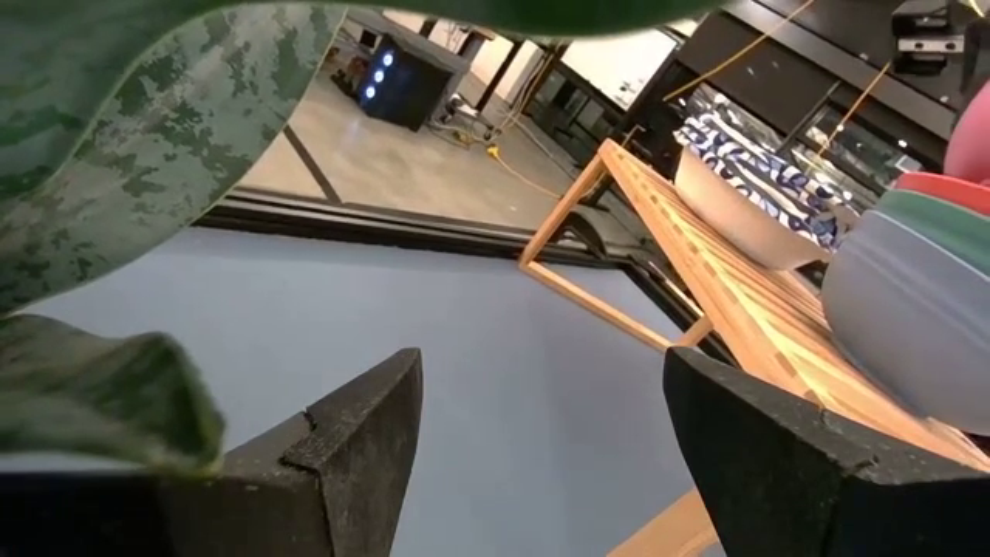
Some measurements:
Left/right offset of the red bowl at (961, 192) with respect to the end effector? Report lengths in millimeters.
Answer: 206 mm to the right
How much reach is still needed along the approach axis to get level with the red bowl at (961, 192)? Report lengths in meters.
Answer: 0.138 m
